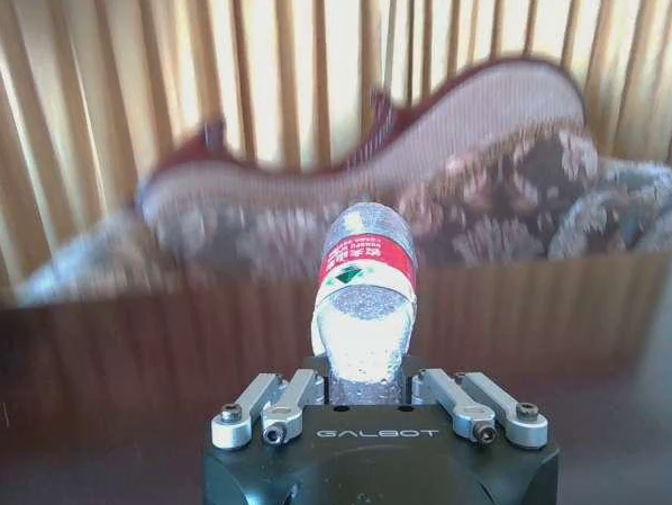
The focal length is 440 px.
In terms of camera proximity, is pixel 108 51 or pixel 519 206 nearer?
pixel 519 206

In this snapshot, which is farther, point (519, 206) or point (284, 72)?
point (284, 72)

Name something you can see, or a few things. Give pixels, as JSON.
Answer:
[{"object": "bottle", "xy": [364, 294]}]

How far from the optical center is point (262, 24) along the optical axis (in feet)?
6.156

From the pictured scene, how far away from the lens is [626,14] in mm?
2110

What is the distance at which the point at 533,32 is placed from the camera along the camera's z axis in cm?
209.3

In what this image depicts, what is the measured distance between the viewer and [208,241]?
1289 millimetres

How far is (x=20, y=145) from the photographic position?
1.893 m

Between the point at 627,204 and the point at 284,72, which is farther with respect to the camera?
the point at 284,72

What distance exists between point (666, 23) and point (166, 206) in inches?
97.64

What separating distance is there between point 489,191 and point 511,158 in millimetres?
125

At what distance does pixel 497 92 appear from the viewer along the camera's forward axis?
155.0cm

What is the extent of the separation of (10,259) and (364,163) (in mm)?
1695

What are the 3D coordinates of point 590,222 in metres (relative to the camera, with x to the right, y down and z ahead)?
(0.710, -0.084, 1.223)

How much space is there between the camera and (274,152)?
205.2 cm

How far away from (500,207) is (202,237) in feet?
3.015

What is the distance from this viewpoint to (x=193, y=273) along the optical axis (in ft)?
4.171

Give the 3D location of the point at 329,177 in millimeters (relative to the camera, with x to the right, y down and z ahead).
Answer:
(-21, -265, 1574)
